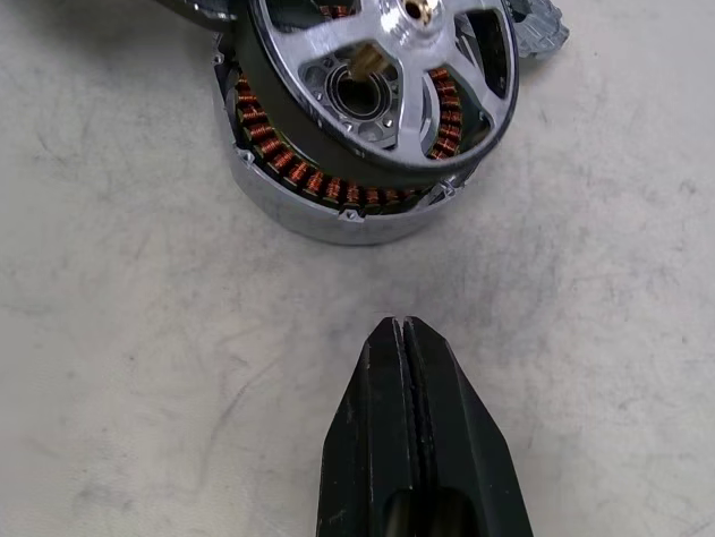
Query: From the camera, how far is the housing @ 323,199?
1: 230 mm
2: 117 mm
Result: 2
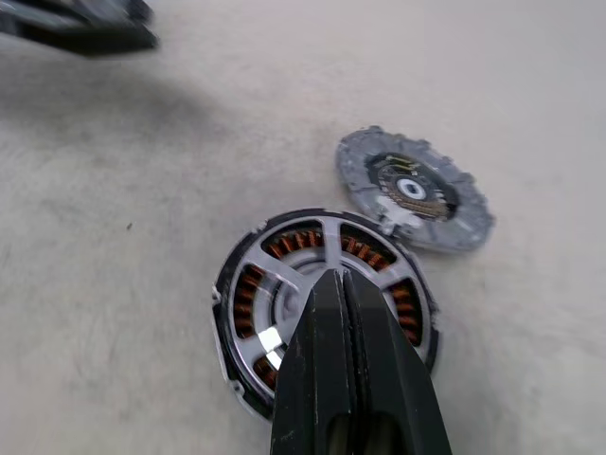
Query: From the camera, how far is pixel 187,212?
1: 44 mm
2: 310 mm
3: 161 mm
4: 84 mm
Result: 3
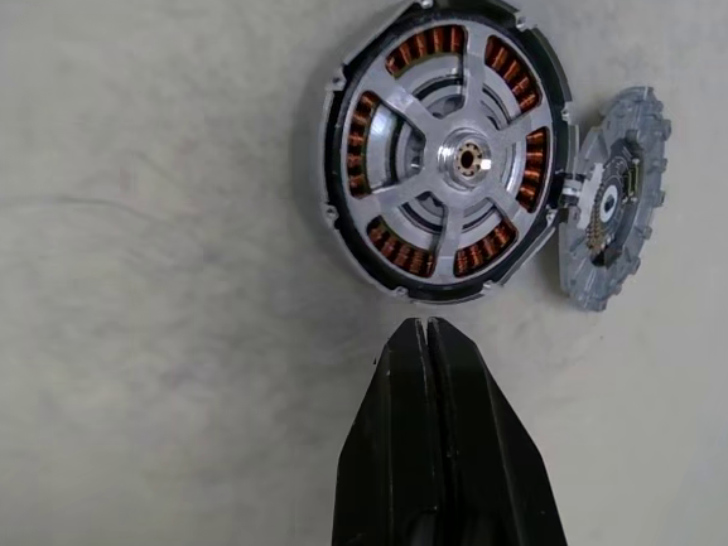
Query: From the camera, how far is the spoked rotor @ 457,156?
1: 65 mm
2: 34 mm
3: 18 mm
4: 124 mm
Result: 4
